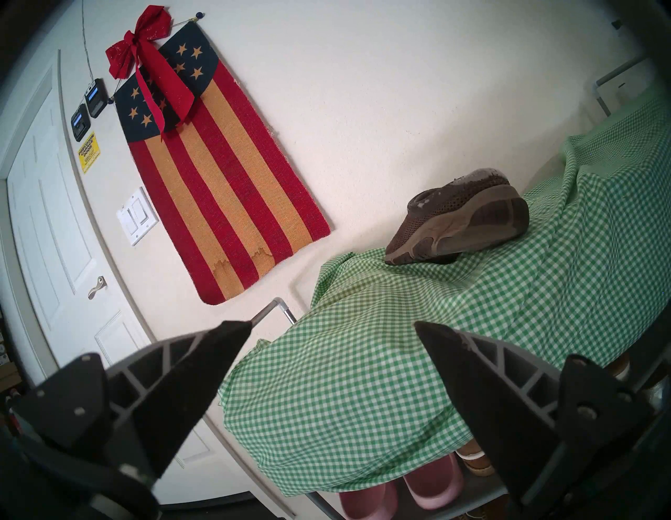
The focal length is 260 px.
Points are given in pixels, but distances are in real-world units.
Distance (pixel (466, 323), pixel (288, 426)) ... 7 in
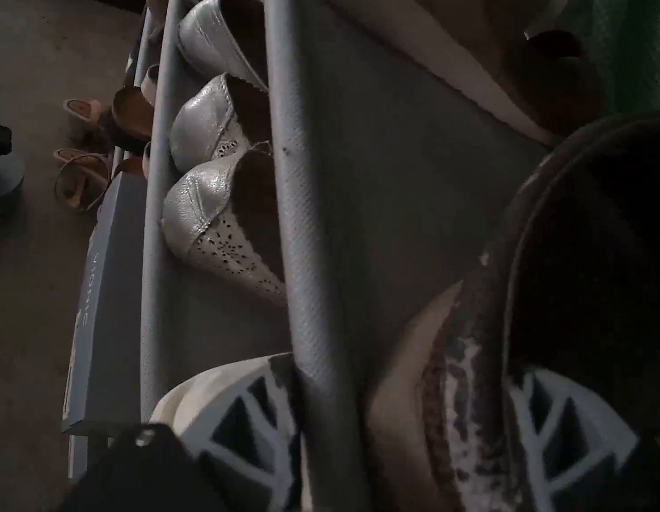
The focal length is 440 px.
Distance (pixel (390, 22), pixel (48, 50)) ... 38 in
